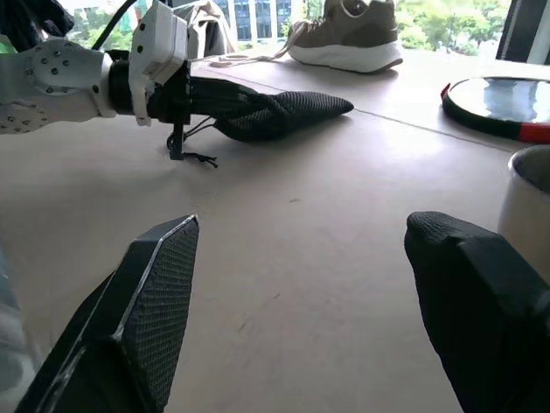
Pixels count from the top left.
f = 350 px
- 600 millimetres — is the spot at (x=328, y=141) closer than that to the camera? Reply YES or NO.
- YES.
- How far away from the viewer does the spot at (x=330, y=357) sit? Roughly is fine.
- Close to 6 inches.
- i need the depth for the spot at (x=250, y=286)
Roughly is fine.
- I'd estimate 8 inches.
